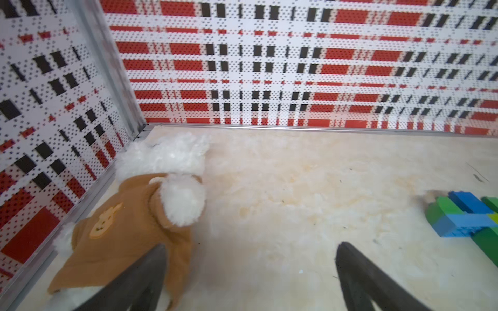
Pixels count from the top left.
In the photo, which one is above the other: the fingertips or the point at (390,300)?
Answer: the fingertips
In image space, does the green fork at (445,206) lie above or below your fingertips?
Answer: above
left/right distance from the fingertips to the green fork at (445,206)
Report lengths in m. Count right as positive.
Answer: +0.301
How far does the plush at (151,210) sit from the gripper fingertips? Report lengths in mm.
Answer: 118
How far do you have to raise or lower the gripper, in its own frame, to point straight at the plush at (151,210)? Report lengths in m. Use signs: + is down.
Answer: +0.031
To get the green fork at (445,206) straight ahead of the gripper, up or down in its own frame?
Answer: down
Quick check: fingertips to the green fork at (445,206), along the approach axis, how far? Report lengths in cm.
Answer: 14.4
